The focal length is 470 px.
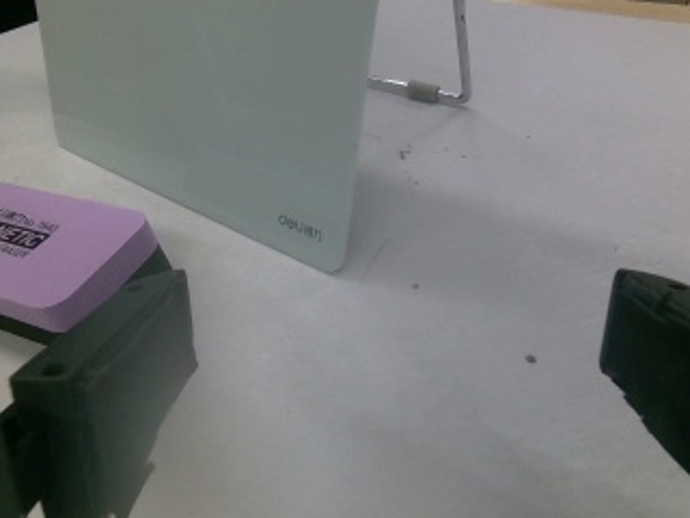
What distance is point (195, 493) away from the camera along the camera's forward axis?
0.412 ft

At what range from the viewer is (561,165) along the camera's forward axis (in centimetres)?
21.7

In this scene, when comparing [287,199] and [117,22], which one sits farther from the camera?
[117,22]

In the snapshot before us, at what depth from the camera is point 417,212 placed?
202mm

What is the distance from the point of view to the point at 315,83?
15.8 centimetres

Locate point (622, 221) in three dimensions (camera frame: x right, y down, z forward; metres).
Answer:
(0.112, -0.015, 0.185)

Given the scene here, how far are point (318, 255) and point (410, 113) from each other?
0.129 metres

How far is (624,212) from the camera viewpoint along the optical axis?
0.189 meters

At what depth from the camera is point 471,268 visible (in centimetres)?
17.5

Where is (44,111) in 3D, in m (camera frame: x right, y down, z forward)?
(-0.206, -0.101, 0.323)

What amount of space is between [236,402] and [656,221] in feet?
0.567

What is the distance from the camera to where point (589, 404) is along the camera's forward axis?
0.432 ft

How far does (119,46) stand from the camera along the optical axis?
21.6 cm

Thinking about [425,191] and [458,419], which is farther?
[425,191]

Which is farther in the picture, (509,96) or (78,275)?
(509,96)

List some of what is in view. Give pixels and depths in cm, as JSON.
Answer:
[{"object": "eraser", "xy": [16, 247], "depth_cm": 16.7}, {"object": "board", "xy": [212, 111], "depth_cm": 19.2}]

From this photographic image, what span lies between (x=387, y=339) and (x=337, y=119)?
75 mm

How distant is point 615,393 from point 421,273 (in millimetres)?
74
